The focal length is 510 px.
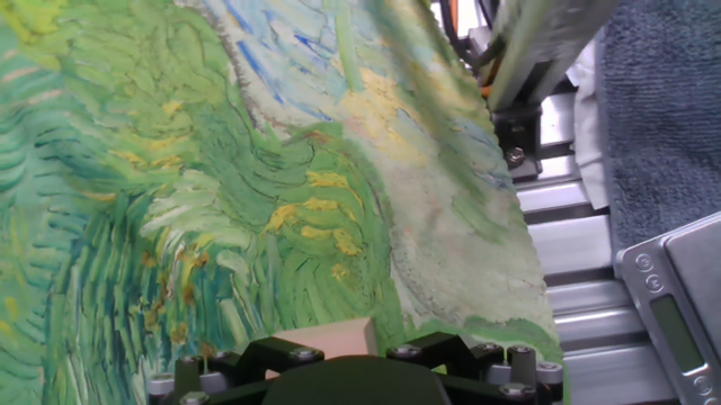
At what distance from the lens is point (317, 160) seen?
1.071ft

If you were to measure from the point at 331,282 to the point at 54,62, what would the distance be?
0.246 m

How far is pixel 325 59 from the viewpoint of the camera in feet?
1.088

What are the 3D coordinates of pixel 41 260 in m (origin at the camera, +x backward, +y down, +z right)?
(-0.339, 0.042, -0.213)

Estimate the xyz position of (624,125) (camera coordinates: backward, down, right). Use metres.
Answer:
(-0.301, -0.043, 0.154)

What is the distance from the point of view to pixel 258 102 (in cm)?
33.4

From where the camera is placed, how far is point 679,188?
11.83 inches

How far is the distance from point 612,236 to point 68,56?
14.82 inches

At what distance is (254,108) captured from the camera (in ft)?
1.096

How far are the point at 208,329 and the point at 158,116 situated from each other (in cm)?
14.5

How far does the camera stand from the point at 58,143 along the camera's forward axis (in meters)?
0.347

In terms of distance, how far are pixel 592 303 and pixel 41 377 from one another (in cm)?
35.0

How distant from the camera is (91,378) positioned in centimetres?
32.5

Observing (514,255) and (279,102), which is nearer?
(514,255)

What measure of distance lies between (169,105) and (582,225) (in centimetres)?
27.7

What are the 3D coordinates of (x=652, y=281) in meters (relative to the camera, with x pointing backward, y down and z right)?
(-0.288, 0.048, 0.164)

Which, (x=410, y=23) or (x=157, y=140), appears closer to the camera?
(x=410, y=23)

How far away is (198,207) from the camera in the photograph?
1.092 ft

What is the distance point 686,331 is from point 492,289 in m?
0.106

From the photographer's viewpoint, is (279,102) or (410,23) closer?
(410,23)

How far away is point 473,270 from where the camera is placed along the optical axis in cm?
30.9
